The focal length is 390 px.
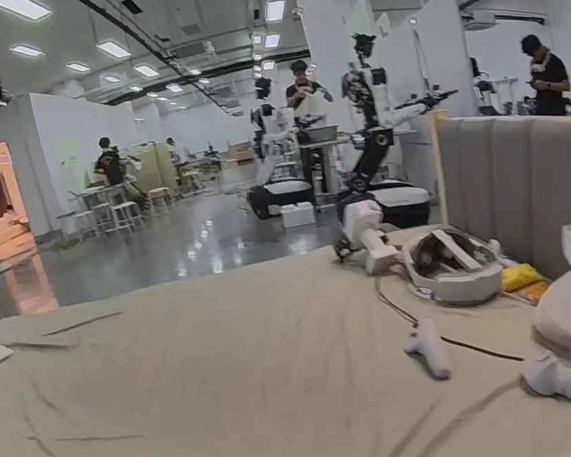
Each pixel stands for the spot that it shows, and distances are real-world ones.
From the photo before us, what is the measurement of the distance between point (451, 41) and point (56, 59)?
7.682 metres

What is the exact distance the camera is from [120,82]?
760.4 centimetres

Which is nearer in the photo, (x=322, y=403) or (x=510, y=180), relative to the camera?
(x=322, y=403)

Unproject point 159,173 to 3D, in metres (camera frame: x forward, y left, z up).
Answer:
(7.346, 2.402, 1.126)

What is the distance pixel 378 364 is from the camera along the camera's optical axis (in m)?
0.627

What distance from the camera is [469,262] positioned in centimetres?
78.7

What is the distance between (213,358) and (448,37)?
9.894 feet

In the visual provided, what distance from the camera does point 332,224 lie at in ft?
12.171

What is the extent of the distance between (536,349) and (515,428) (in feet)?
0.668

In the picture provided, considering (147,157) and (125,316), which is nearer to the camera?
(125,316)

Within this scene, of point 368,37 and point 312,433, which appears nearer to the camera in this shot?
point 312,433

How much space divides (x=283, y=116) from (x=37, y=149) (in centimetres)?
509.5

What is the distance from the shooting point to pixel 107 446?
0.496 meters

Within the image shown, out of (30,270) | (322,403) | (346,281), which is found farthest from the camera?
(30,270)

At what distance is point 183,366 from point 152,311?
365 mm

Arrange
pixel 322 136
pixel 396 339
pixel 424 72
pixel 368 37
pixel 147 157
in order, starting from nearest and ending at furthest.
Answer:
1. pixel 396 339
2. pixel 368 37
3. pixel 424 72
4. pixel 322 136
5. pixel 147 157

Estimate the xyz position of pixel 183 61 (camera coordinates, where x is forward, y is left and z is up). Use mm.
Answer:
(8134, 2114, 3771)

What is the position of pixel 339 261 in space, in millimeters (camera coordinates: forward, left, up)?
(1186, -163, -95)

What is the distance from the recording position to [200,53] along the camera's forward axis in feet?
26.786

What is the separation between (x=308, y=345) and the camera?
2.380 ft

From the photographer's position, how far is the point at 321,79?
624.6cm

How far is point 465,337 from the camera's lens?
65.7cm

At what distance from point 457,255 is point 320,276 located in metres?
0.394
